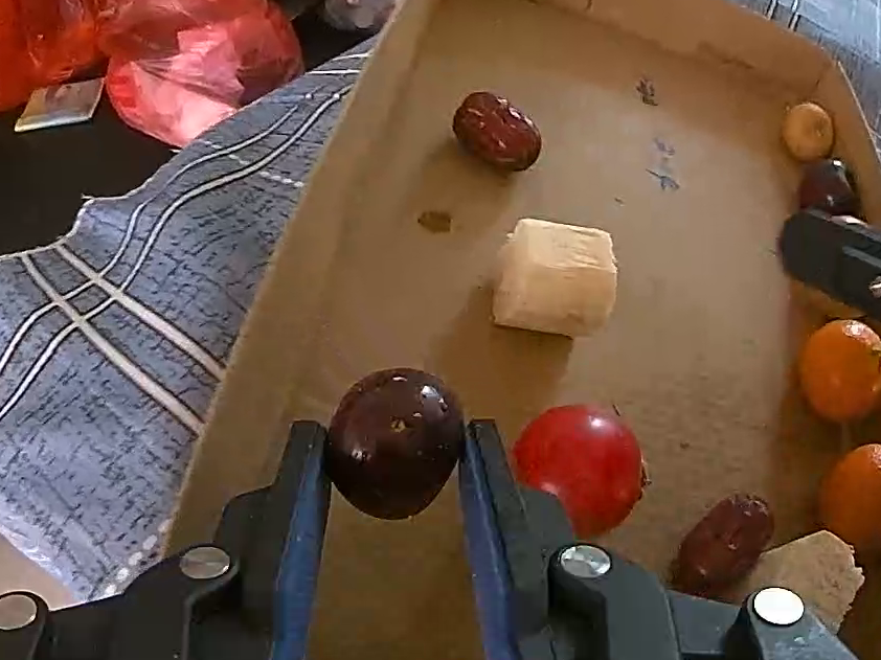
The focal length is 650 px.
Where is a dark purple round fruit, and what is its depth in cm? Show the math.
Position in the image: (398, 429)
Edges: (359, 509), (427, 373)
Apparent size = sqrt((427 - 359)**2 + (509 - 373)**2) = 152 px
Physical size ~ 2.8 cm
Distance from the camera = focal length * physical size / apparent size = 650 * 2.8 / 152 = 12.0 cm
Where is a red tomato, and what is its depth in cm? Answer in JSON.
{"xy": [578, 453], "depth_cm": 13.5}
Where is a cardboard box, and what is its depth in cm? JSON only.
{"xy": [659, 89], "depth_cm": 26.2}
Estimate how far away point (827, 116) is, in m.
0.24
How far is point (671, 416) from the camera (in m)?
0.17
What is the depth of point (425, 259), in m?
0.19
